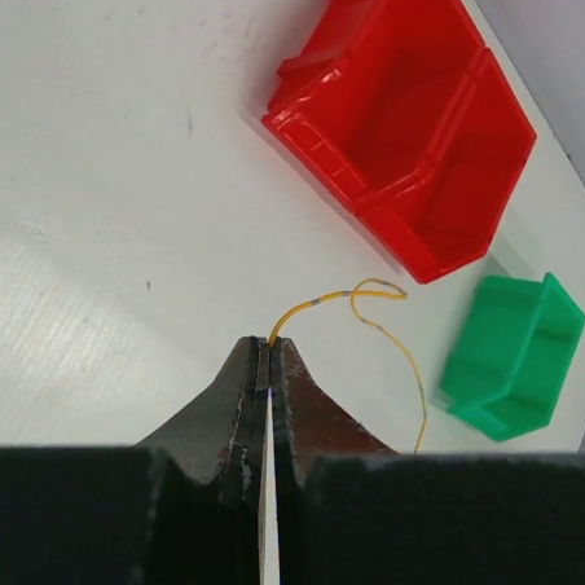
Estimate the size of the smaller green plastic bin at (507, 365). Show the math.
Physical size ≈ 18.1 cm
Edges: (483, 433), (537, 282)
Size in the image = √((537 - 483)² + (433 - 282)²) = 160 px
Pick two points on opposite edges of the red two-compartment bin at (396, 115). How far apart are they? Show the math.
Physical size ≈ 23.7 cm
Edges: (324, 16), (506, 202)
Size in the image = √((506 - 324)² + (202 - 16)²) = 260 px
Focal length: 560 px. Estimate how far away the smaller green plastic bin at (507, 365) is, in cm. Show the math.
Depth = focal length × physical size / size in the image = 560 × 18.1 / 160 = 63.4 cm
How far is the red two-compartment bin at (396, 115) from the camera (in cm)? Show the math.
Depth = focal length × physical size / size in the image = 560 × 23.7 / 260 = 51.0 cm
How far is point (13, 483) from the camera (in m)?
0.033
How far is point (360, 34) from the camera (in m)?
0.388
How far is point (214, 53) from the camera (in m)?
0.411
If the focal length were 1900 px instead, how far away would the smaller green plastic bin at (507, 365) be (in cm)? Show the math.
Depth = focal length × physical size / size in the image = 1900 × 18.1 / 160 = 214.9 cm
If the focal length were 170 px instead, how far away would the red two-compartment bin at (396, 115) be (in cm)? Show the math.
Depth = focal length × physical size / size in the image = 170 × 23.7 / 260 = 15.5 cm
